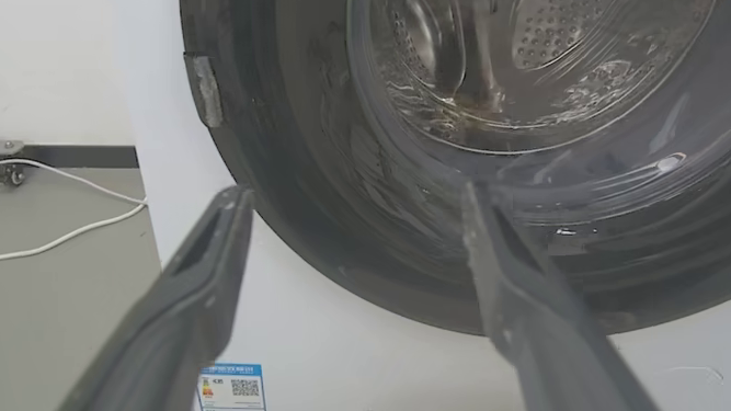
the spot at pixel (44, 372)-the spot at pixel (270, 33) closer to camera ... spot at pixel (270, 33)
sensor-to-spot at pixel (264, 316) distance (cm) ... 49.7
measured depth of the spot at pixel (292, 226) (cm) ... 39.9
distance from camera to the spot at pixel (644, 135) (cm) ... 42.0
estimated depth of the spot at pixel (385, 104) (cm) ... 38.7
the spot at pixel (264, 316) distance from the spot at pixel (644, 135) (cm) ... 35.9
